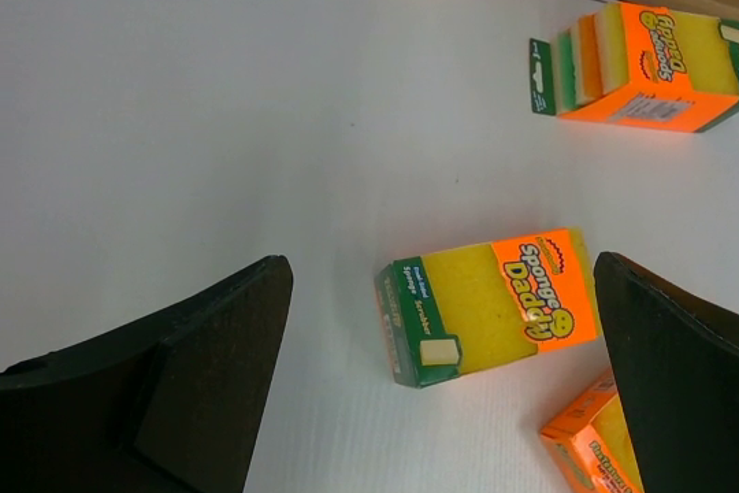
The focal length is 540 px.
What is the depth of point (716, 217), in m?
0.445
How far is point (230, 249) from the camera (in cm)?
34.3
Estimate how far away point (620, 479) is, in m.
0.321
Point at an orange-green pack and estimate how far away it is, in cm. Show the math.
Location: (481, 307)
Endpoints: (475, 245), (501, 365)
Span in the image = √((501 - 475)² + (365 - 245)²) = 123 px
Actual span ≈ 6.9 cm
Distance = focal length · actual span / span in the image = 540 · 6.9 / 123 = 30.3 cm
